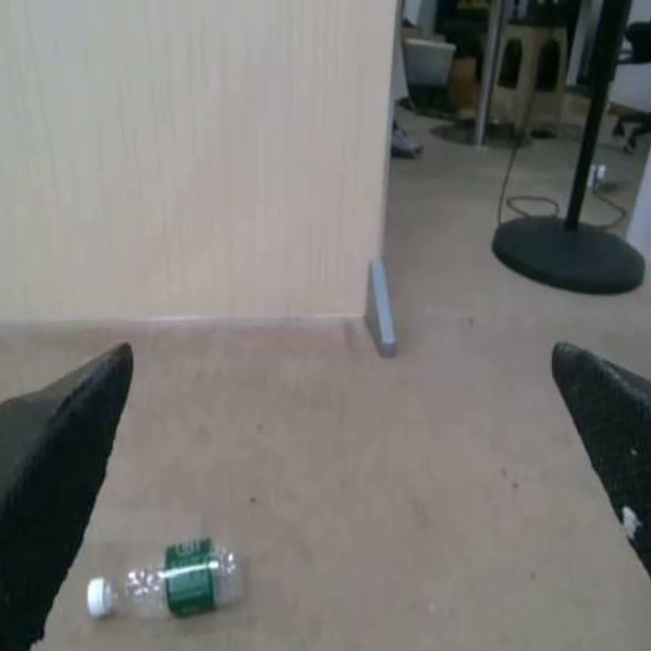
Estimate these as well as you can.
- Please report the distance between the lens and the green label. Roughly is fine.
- 545 mm
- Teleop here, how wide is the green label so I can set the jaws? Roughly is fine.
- 53 mm
